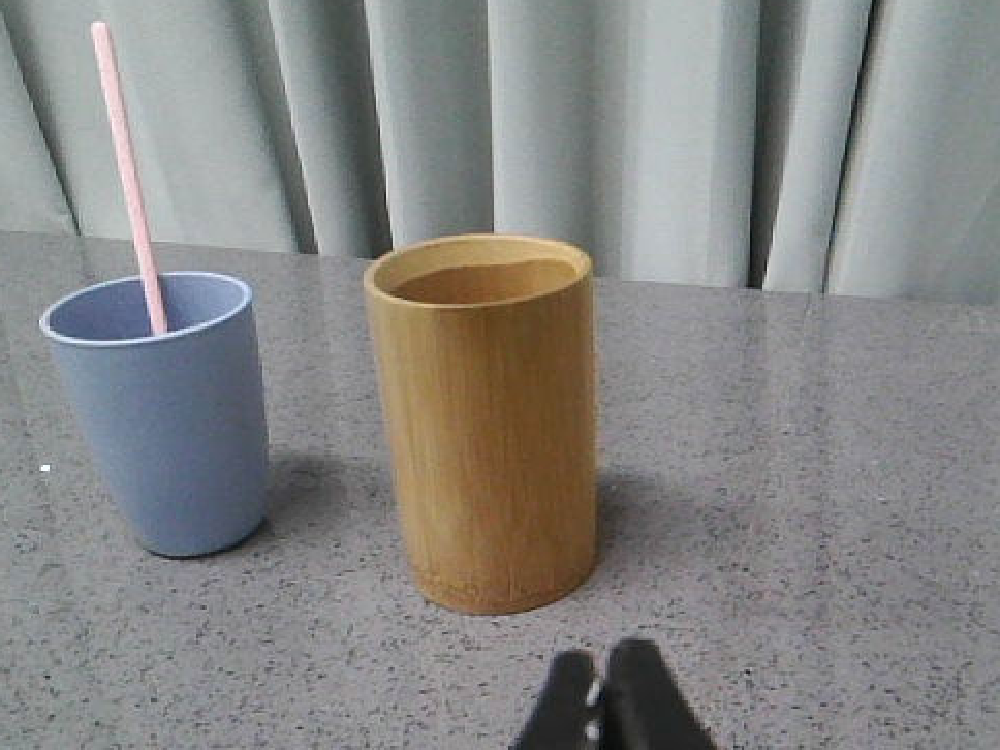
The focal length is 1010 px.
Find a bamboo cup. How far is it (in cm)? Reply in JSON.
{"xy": [478, 315], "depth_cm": 33.5}
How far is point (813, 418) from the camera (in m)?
0.542
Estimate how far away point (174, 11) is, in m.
0.723
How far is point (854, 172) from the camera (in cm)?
66.7
